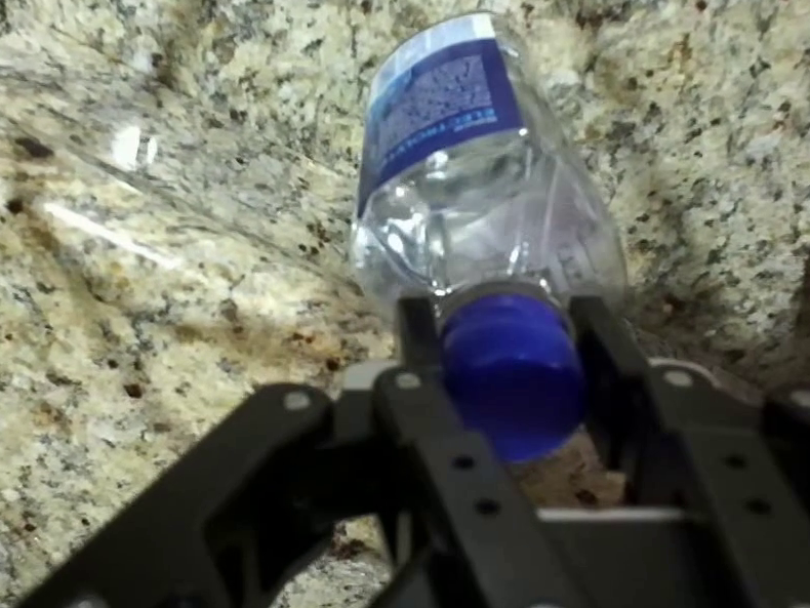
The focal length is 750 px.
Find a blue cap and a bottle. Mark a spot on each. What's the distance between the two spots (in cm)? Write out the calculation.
Blue cap: at (513, 367), depth ≈ 14.6 cm
Bottle: at (485, 234), depth ≈ 18.3 cm
Difference across the image ≈ 2.8 cm
Depth difference = 18.3 - 14.6 = 3.7 cm
Distance = √(difference across the image² + depth difference²) = √(2.8² + 3.7²) = 4.6 cm
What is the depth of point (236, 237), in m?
0.23
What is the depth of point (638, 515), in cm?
9.8
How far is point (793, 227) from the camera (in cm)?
30.6
